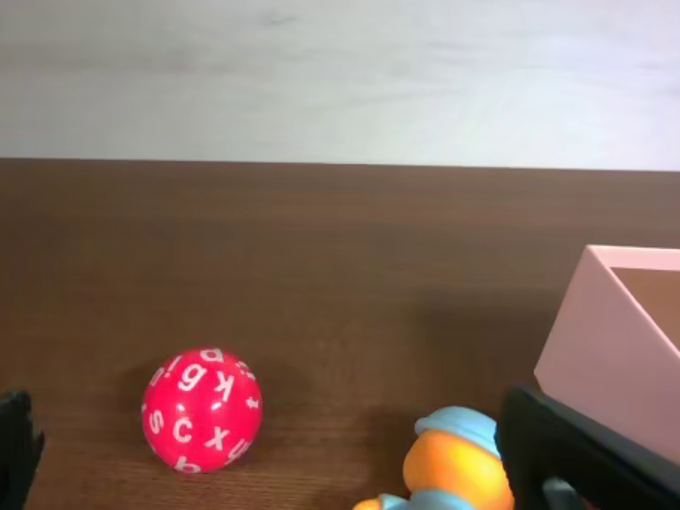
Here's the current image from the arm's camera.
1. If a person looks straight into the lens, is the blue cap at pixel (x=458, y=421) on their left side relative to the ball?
Yes
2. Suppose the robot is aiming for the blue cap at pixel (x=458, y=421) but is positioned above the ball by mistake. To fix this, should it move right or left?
Right
